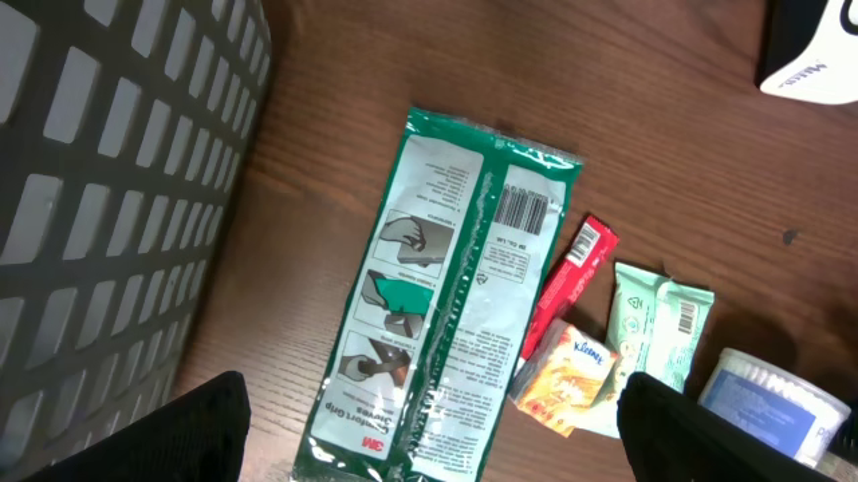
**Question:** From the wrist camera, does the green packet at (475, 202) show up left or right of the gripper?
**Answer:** right

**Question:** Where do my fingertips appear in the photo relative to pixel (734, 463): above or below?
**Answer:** above

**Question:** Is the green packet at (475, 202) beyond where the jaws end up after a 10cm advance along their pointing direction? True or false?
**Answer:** true

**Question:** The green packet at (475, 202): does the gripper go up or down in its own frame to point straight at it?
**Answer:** down

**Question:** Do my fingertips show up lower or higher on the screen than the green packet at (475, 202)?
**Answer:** lower

